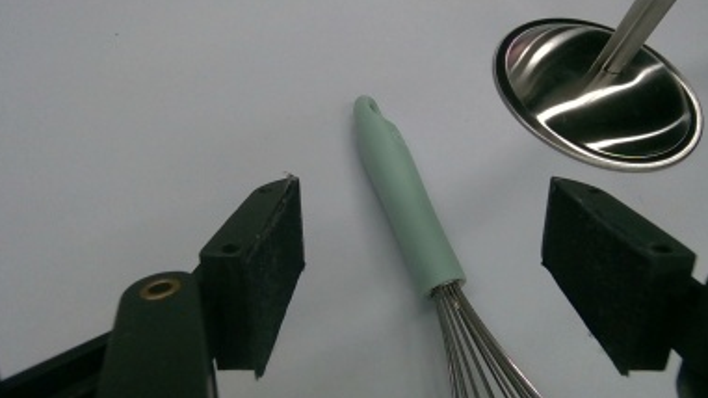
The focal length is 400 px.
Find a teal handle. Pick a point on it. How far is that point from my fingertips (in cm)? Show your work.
Where the fingertips would meet: at (415, 209), depth ≈ 11.4 cm
Teal handle: at (432, 259), depth ≈ 17.7 cm
Forward = object depth - fingertip depth = 17.7 - 11.4 = 6.3 cm
Right of the fingertips ≈ 1.3 cm
Down from the fingertips ≈ 2.6 cm
Total distance = √(forward² + right² + down²) = √(6.3² + 1.3² + 2.6²) = 6.9 cm
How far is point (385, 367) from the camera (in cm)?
17.6
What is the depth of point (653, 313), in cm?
6.9
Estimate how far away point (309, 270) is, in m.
0.20
